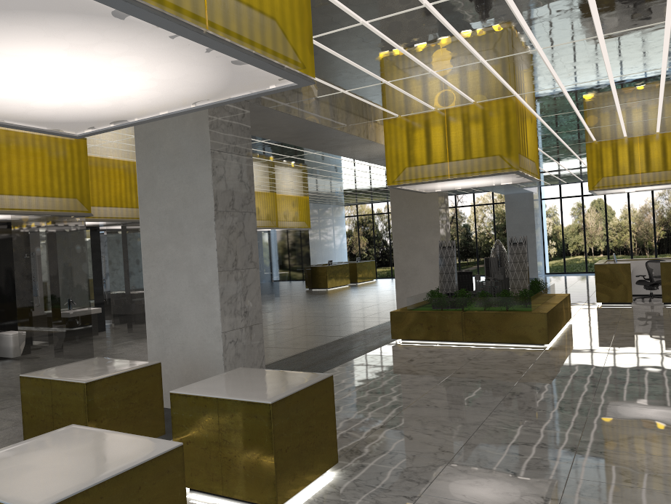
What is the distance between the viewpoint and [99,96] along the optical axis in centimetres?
531

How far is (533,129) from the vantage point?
18.5 meters

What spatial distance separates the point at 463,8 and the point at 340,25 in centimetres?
167

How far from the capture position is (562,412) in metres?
10.4

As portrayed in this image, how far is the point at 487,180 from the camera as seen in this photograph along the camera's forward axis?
58.2ft

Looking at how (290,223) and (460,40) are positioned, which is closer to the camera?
(460,40)

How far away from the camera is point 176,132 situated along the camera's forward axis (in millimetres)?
10245

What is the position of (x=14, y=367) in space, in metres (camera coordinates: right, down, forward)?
(-8.14, 3.00, 14.57)

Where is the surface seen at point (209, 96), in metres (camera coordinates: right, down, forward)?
(-1.16, -1.48, 5.79)

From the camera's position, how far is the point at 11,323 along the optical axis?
16.2m

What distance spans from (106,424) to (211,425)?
1930mm

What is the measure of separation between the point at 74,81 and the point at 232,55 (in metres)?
1.35

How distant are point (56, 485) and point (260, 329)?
7.36 metres

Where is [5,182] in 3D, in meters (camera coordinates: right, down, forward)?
(-7.45, -1.63, 12.98)

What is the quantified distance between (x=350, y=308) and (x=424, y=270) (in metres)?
5.34

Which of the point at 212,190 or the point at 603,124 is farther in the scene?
the point at 603,124

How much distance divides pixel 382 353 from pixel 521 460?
7751 millimetres

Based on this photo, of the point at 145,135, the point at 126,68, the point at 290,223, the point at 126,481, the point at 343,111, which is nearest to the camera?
the point at 126,481

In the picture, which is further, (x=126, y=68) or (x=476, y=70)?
(x=476, y=70)

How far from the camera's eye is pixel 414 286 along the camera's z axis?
23085 millimetres

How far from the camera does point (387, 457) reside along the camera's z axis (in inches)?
320

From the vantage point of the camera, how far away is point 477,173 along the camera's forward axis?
53.5 ft

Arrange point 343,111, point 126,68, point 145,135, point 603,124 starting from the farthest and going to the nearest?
point 603,124 > point 343,111 > point 145,135 > point 126,68
